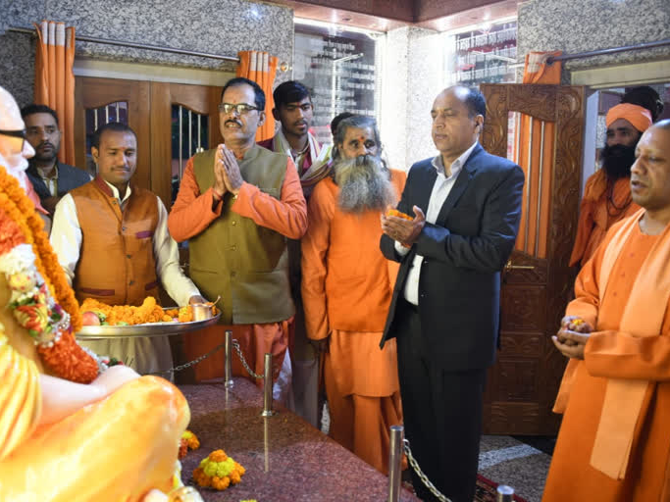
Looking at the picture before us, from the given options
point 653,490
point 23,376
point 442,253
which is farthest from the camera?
point 442,253

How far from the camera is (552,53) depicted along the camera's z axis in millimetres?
4755

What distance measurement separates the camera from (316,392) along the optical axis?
13.1 feet

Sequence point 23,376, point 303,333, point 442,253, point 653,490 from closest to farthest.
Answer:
point 23,376 < point 653,490 < point 442,253 < point 303,333

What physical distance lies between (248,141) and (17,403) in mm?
2482

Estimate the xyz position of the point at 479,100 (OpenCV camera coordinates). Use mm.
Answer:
(693, -724, 3010)

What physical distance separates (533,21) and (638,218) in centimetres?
316

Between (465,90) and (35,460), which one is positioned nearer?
(35,460)

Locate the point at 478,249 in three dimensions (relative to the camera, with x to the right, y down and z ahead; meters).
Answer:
(0.63, -0.01, 2.77)

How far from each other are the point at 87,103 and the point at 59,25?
2.24 feet

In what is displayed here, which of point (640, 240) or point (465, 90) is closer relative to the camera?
point (640, 240)

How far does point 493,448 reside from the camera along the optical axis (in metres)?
4.33

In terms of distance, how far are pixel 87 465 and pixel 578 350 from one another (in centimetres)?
173

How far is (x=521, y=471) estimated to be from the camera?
393 centimetres

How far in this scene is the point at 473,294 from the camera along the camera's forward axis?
2.88m

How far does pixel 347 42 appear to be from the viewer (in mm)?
6250

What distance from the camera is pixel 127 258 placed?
10.8 feet

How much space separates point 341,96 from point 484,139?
2.24 m

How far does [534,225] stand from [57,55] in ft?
11.5

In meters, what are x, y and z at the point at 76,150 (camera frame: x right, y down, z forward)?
(-1.94, -0.75, 4.70)

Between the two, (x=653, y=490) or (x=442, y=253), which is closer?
(x=653, y=490)

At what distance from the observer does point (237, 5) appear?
5.11 m

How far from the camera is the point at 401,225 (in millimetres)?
2836
